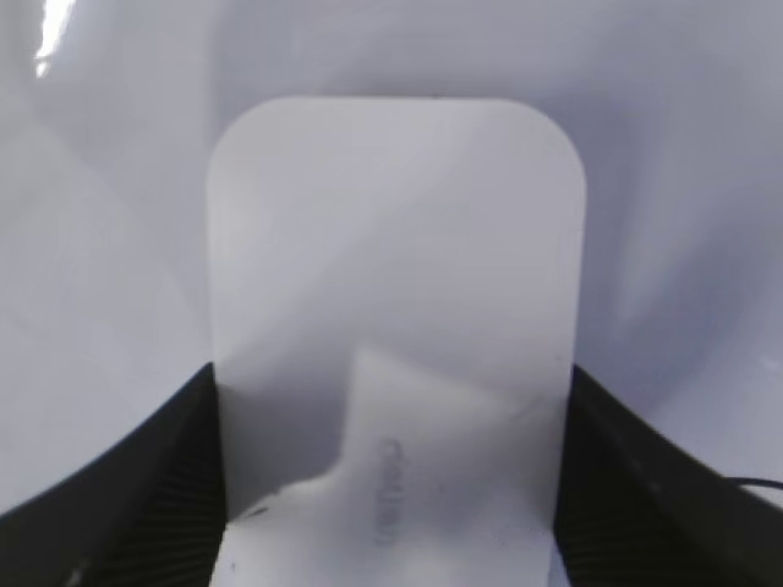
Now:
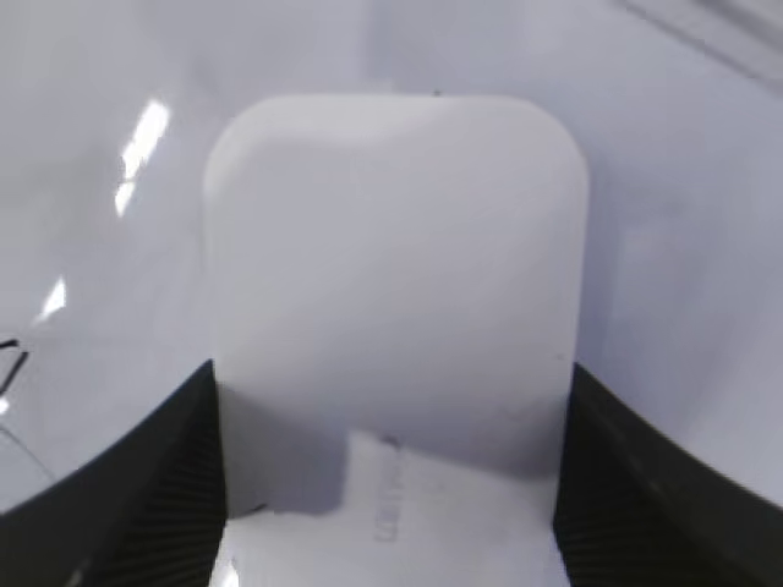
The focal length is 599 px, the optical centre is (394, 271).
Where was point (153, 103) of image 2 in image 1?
out of view
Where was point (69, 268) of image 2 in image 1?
out of view
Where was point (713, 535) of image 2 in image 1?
on the gripper
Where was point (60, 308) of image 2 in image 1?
out of view
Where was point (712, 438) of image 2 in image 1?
out of view
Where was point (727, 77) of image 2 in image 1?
out of view
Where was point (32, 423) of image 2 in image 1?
out of view
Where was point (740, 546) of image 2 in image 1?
on the gripper
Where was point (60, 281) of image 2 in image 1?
out of view
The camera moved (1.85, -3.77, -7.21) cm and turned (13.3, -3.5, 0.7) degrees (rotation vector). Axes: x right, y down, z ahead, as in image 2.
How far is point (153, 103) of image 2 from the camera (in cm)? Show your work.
In image 1: out of view, so can't triangulate
Depth by eye ≈ 18.5 cm
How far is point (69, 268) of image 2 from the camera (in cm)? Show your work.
In image 1: out of view, so can't triangulate
Depth by eye ≈ 19.4 cm
